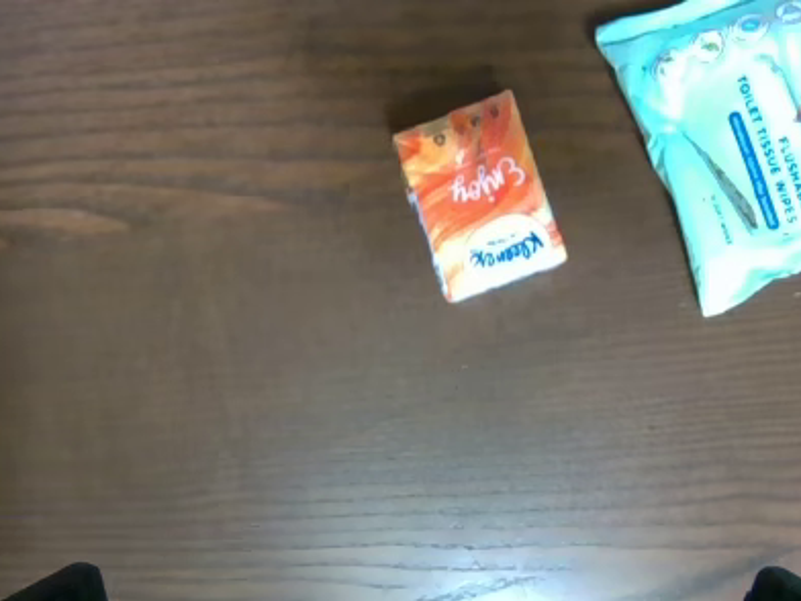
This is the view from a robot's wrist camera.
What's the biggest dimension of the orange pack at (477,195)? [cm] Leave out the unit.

7

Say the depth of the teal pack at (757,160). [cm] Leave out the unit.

28

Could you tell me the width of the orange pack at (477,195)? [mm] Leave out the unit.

51

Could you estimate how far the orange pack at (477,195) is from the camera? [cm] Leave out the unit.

27

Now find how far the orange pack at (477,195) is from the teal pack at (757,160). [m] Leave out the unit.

0.12

